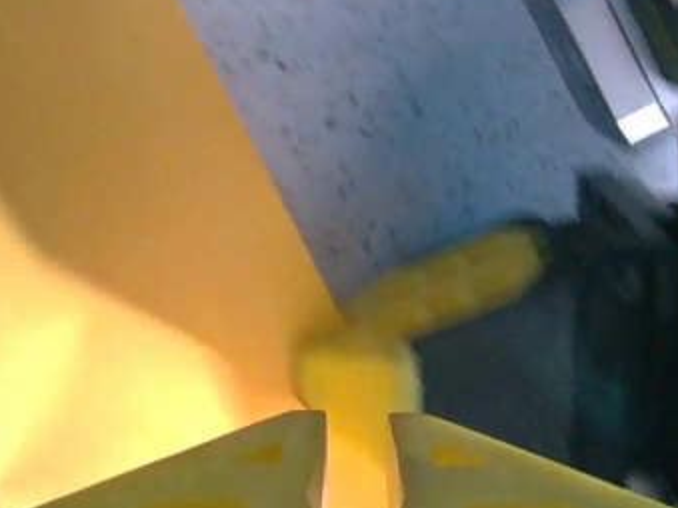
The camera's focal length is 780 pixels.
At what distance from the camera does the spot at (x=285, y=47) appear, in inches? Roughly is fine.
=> 8 inches
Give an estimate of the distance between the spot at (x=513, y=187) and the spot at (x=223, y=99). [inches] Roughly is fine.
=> 4 inches
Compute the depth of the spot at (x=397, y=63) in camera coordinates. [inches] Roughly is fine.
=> 9 inches
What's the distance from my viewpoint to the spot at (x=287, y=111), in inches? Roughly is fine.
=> 8 inches
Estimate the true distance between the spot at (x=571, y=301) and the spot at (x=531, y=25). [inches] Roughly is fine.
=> 5 inches
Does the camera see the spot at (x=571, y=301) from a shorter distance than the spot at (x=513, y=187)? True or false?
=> true
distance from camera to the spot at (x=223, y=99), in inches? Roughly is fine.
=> 7 inches
